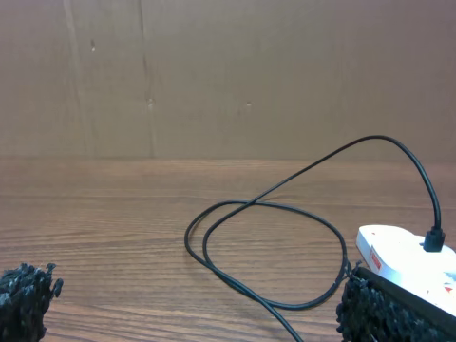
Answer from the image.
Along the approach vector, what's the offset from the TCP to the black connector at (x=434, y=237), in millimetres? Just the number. 175
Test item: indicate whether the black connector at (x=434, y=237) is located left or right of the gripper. right
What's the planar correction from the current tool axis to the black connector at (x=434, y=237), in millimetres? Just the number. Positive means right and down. 230, 113
